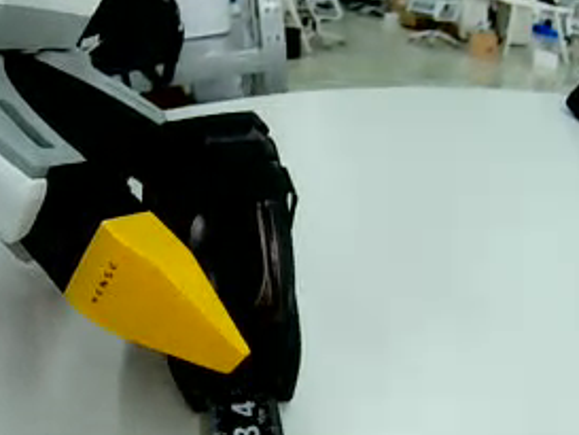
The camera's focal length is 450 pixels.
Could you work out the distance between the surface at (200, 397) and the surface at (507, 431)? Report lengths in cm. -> Roughly 11.2 cm.
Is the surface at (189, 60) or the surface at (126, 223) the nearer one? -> I'd say the surface at (126, 223).
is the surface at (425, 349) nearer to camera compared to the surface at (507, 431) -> No
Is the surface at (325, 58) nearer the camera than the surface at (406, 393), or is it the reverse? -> Looks like the surface at (406, 393).
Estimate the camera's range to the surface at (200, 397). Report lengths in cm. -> It's roughly 14.2 cm from the lens.
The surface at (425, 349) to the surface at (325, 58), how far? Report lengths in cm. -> Best guess: 359.5 cm.
